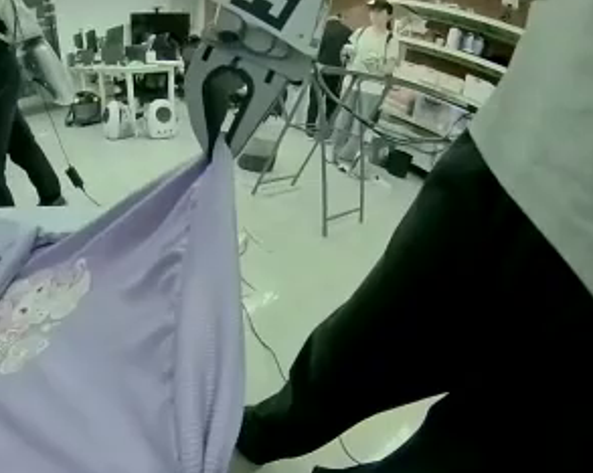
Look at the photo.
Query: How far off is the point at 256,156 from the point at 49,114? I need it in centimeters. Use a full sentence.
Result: Taking depth into account, the point at 49,114 and the point at 256,156 are 397.4 centimeters apart.
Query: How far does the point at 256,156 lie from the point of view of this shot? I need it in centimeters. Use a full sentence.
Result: The depth of the point at 256,156 is 260.5 centimeters.
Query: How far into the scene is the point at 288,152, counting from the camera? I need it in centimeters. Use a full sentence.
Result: The estimated depth of the point at 288,152 from the camera is 313.4 centimeters.
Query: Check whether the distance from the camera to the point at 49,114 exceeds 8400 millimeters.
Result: No.
